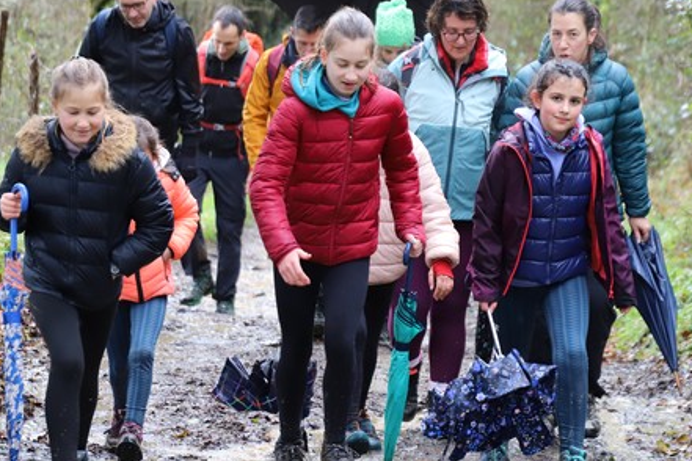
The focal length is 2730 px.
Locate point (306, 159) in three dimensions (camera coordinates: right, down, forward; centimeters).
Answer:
(-18, -32, 1233)

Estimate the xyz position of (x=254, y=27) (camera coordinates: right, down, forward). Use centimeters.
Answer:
(-168, -374, 5028)

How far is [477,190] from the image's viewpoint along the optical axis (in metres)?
13.2

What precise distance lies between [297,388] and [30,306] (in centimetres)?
167

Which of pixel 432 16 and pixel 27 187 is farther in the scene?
pixel 432 16

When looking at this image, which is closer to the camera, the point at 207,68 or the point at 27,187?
the point at 27,187

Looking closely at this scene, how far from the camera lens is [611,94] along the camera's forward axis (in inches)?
569

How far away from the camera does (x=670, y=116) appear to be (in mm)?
33616

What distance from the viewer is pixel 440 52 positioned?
15.0 m

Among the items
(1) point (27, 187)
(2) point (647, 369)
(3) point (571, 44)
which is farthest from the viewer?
(2) point (647, 369)

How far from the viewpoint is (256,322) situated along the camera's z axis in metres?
22.3

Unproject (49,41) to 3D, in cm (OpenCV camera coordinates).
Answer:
(-437, -279, 4021)

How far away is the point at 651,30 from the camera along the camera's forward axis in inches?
1473

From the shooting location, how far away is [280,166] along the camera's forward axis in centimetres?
1217

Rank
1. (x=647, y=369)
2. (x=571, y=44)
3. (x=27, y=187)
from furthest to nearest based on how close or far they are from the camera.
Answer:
(x=647, y=369), (x=571, y=44), (x=27, y=187)

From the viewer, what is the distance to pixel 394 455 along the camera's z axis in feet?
46.8

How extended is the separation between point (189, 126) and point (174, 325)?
1.66 metres

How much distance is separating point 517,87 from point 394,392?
8.57 ft

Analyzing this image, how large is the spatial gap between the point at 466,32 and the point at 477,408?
9.56 ft

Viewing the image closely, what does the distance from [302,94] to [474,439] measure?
69.6 inches

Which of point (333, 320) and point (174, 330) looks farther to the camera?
point (174, 330)

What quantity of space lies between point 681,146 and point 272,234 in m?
20.3

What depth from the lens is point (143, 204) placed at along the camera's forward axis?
38.6 feet
